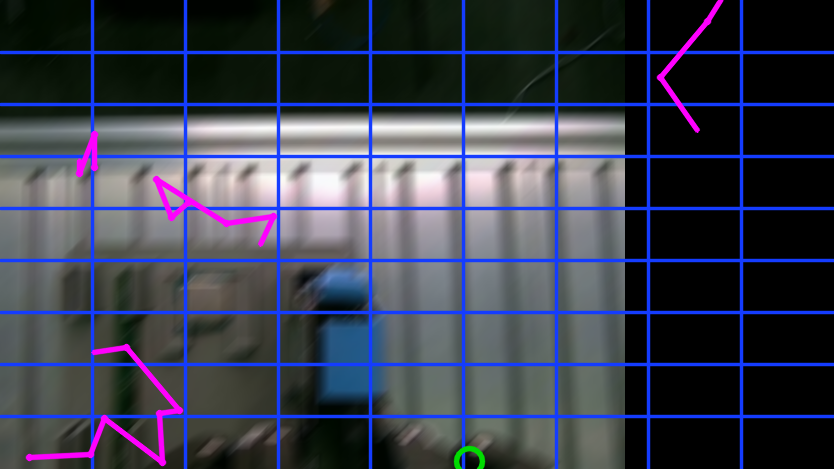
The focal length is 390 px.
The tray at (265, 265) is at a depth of 27.6 centimeters.
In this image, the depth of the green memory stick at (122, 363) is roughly 24.7 centimeters.
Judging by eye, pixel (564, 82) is 115.6 centimeters from the camera.
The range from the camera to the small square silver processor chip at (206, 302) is 26.3 centimeters.
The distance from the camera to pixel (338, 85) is 111.3 centimeters.
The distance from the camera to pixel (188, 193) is 28.7 centimeters.
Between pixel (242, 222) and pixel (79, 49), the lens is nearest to pixel (242, 222).
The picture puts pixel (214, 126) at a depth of 28.7 centimeters.
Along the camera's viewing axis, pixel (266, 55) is 110.8 centimeters out.
